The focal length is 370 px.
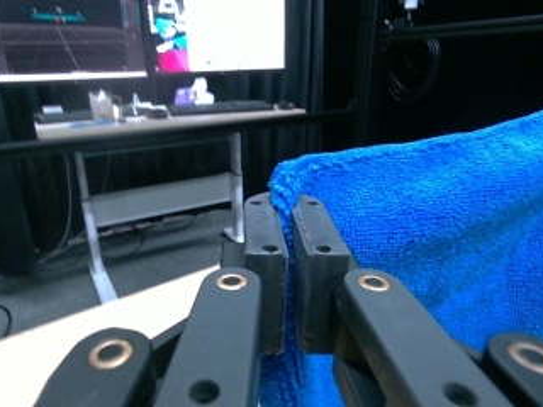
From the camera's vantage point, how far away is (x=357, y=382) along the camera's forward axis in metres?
0.069

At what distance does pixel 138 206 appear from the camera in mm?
1682

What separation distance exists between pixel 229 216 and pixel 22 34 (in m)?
1.426

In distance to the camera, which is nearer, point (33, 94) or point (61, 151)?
point (61, 151)

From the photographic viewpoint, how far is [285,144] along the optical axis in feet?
8.057

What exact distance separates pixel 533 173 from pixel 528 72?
1260 mm

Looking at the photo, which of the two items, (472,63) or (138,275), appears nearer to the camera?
(472,63)

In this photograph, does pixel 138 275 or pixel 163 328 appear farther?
pixel 138 275

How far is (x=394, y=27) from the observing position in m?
1.420

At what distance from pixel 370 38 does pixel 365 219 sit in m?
1.495

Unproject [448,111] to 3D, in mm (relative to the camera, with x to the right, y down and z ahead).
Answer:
(655, -344, 1416)

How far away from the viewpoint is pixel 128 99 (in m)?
1.560

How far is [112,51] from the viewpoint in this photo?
4.715ft

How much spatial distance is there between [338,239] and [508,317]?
15.1 cm

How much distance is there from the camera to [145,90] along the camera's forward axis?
1590 mm

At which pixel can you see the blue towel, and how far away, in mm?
[464,238], 164 mm

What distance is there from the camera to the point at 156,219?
2199 mm

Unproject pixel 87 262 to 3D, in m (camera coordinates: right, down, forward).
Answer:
(-0.918, 0.292, 1.765)
